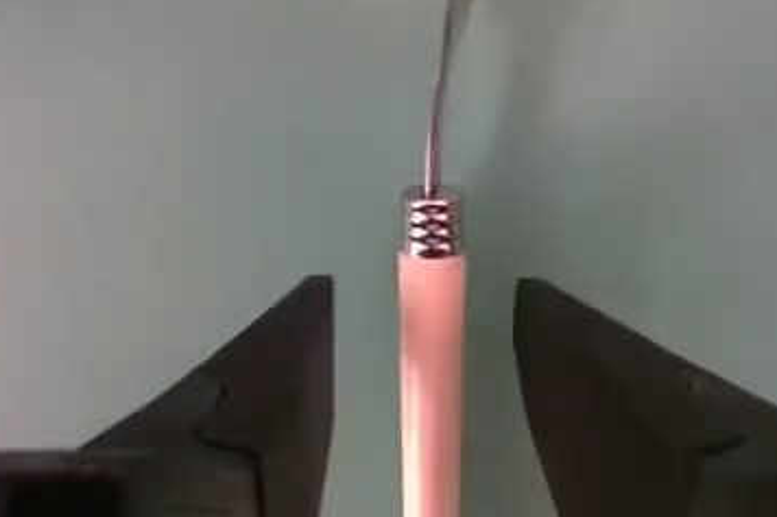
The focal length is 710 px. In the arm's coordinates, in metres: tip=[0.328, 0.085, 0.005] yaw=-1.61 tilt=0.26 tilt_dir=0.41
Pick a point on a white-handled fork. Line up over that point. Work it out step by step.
White-handled fork: at (426, 354)
Going straight down, the gripper lands at: (427, 306)
Gap right in the image ≈ 0.000 m
Gap up in the image ≈ -0.004 m
Image right, in the arm's axes = (cos(yaw), sin(yaw)) = (cos(-1.61), sin(-1.61)) = (-0.039, -0.999)
Image up, in the arm's axes = (-sin(yaw), cos(yaw)) = (0.999, -0.039)
Move = gap right · image right + gap up · image up = 0.000 · (-0.039, -0.999) + (-0.004) · (0.999, -0.039) = (-0.004, 0.000) m
New position = tip + move = (0.328, 0.085) + (-0.004, 0.000) = (0.324, 0.085) m
Length of the move = √((-0.004)² + 0.000²) = 0.004 m
Lined up to begin with (within 0.02 m)? 0.004 < 0.02, so yes
